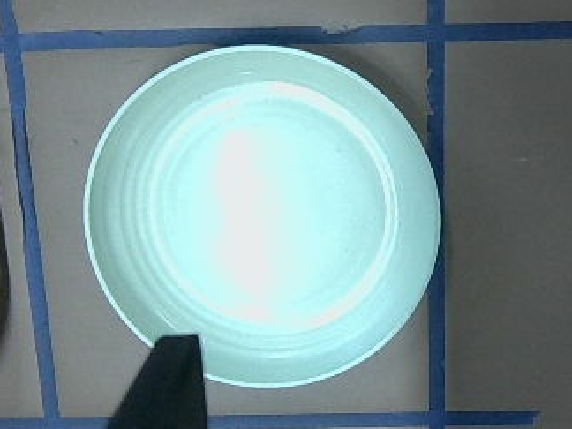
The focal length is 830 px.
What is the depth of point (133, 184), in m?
0.469
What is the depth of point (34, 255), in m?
0.491
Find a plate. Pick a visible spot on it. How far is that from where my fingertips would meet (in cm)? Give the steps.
Where the fingertips would meet: pixel (449, 357), depth ~ 15.9 cm
Plate: pixel (260, 209), depth ~ 47.7 cm
Ahead = object depth - fingertip depth = 47.7 - 15.9 = 31.8 cm
Right of the fingertips ~ -8.6 cm
Down from the fingertips ~ -0.9 cm
Straight-line distance = sqrt(ahead**2 + right**2 + down**2) = sqrt(31.8**2 + (-8.6)**2 + (-0.9)**2) = 33.0 cm
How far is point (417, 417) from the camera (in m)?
0.514
